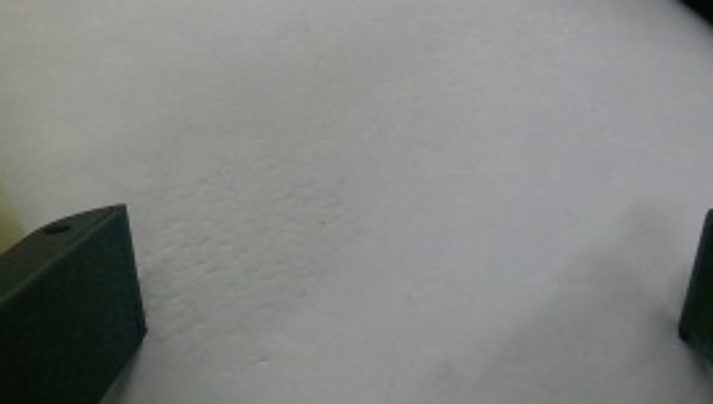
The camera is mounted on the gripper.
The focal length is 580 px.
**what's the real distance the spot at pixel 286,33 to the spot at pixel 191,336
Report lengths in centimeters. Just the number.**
6.8

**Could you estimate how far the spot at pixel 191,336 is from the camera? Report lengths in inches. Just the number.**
3.8

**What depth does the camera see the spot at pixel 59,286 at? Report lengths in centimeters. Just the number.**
6.8

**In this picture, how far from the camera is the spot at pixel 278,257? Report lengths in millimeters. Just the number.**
102

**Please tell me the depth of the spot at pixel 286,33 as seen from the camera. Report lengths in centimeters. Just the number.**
12.7

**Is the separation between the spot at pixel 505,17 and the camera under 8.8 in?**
Yes

